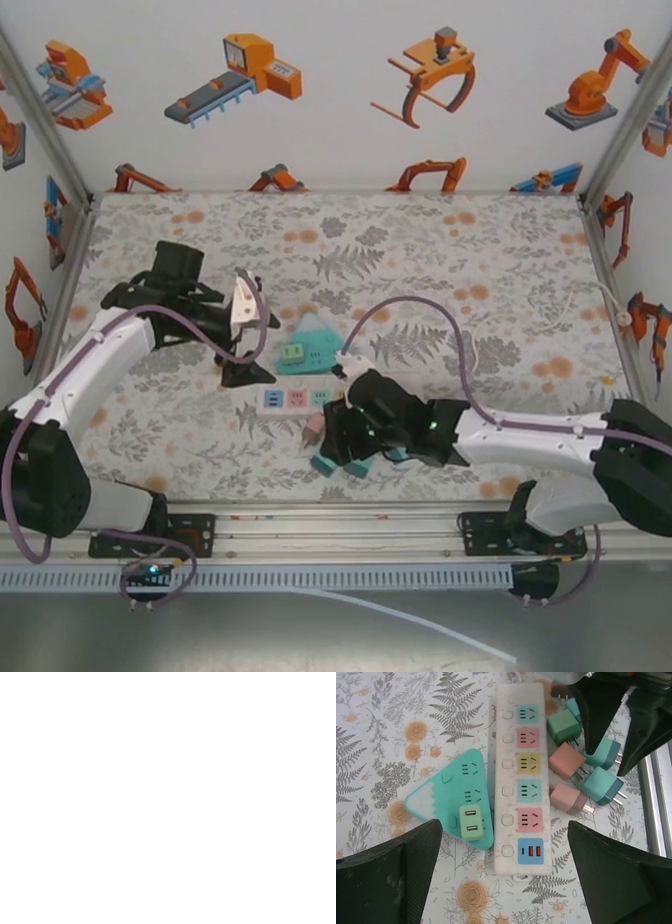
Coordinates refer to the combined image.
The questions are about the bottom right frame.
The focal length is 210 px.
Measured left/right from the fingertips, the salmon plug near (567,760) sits 94 mm to the right.
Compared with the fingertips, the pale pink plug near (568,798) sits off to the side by 87 mm to the right.
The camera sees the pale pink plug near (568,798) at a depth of 278 mm.
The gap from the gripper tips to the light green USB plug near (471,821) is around 98 mm.
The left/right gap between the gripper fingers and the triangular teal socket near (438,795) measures 92 mm to the left.
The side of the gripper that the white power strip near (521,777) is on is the right.
